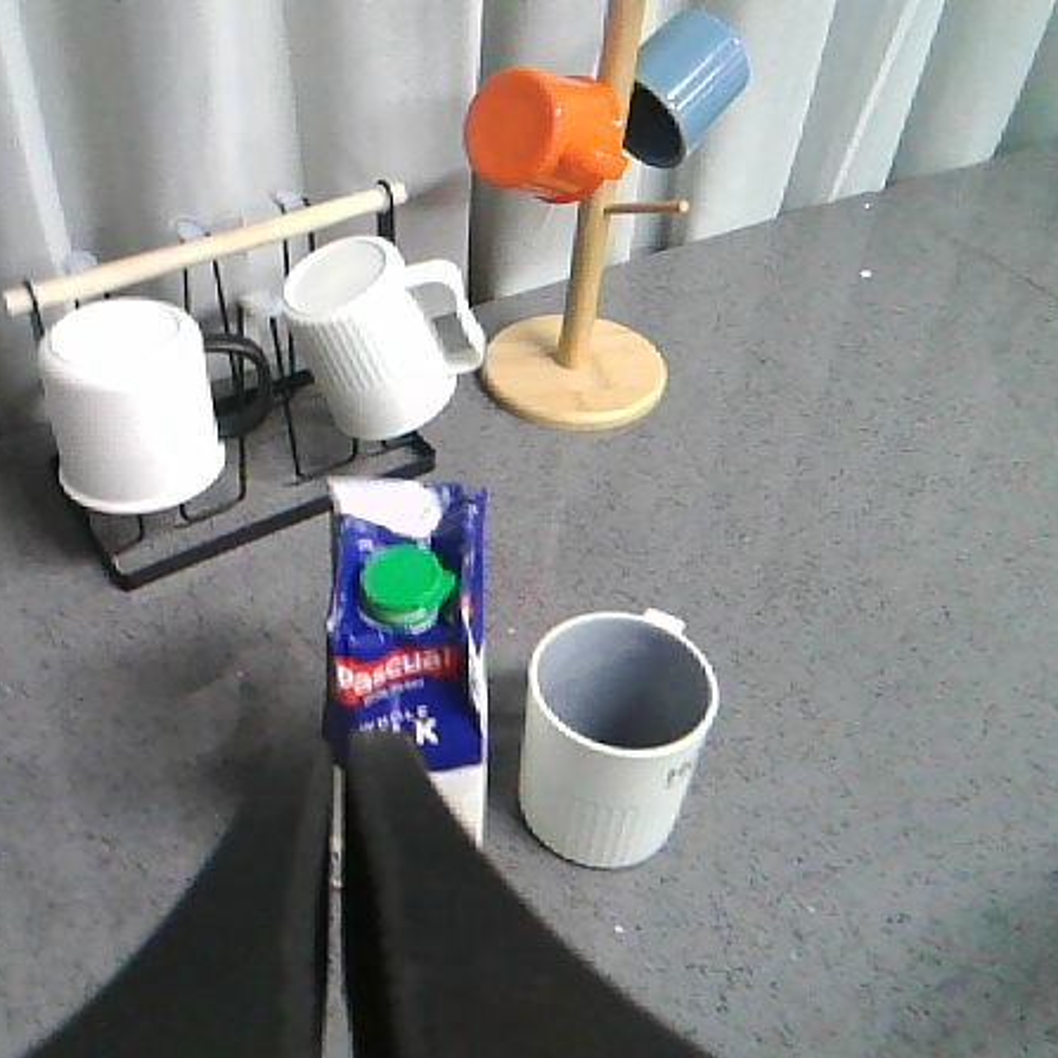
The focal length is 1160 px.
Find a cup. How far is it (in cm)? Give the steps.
Location: (621, 704)
Edges: (608, 868), (629, 613)
Apparent size = √((629 − 608)² + (868 − 613)²) = 256 px
Real size ≈ 12.0 cm
Distance from the camera = focal length × real size ÷ apparent size = 1160 × 12.0 ÷ 256 = 54.4 cm
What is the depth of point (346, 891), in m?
0.104
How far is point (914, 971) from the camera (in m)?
0.508
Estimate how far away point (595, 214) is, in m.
0.765
